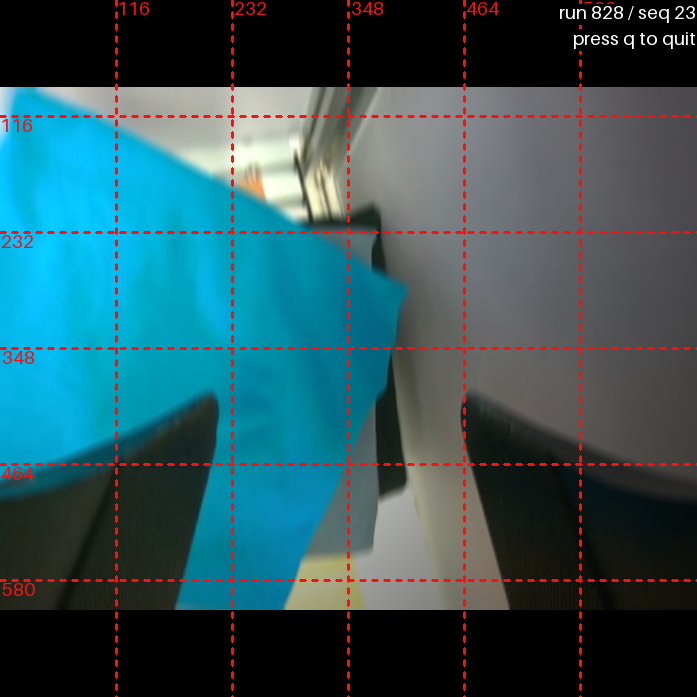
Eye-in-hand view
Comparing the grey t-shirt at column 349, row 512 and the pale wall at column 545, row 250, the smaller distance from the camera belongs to the pale wall.
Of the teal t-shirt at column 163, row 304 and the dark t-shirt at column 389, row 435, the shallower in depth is the teal t-shirt.
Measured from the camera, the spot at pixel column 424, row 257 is 26 centimeters away.
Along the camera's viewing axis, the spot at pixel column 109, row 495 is 8 centimeters out.
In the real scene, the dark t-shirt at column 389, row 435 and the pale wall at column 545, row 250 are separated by 20 centimeters, point to point.
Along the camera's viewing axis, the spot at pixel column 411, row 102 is 23 centimeters out.
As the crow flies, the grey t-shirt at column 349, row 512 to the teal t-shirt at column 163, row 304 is 15 centimeters.
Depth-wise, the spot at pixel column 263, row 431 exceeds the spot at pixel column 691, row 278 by 8 centimeters.
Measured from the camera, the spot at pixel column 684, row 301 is 12 centimeters away.
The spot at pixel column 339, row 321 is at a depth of 21 centimeters.
